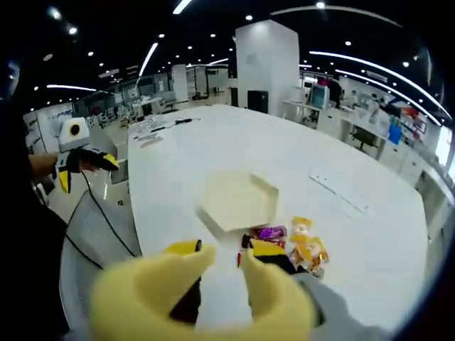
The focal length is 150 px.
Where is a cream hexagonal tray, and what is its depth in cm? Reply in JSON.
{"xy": [240, 200], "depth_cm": 40.4}
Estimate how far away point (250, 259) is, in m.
0.082
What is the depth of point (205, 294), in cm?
21.0
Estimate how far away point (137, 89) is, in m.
4.908
